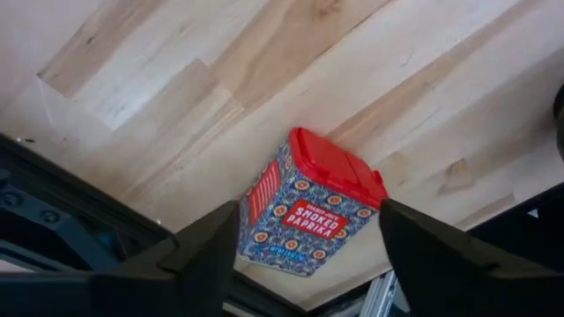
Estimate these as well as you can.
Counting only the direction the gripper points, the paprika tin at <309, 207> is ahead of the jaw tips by 0.047 meters.
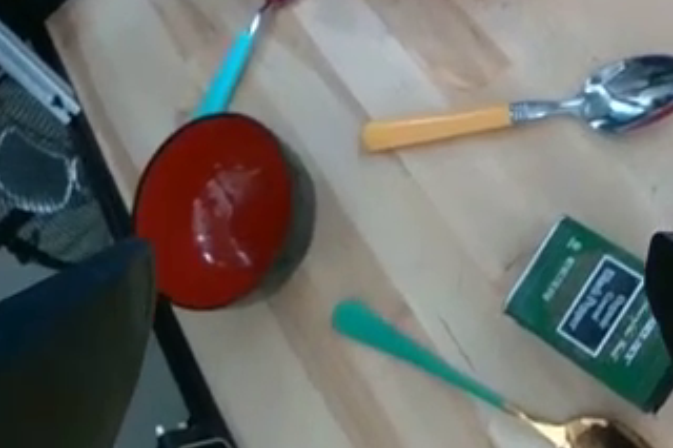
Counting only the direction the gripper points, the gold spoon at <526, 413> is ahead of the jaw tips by 0.184 meters.
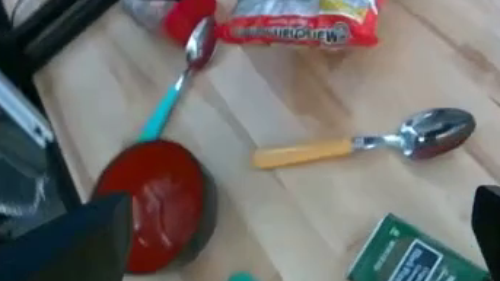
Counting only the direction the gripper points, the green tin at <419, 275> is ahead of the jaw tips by 0.170 meters.
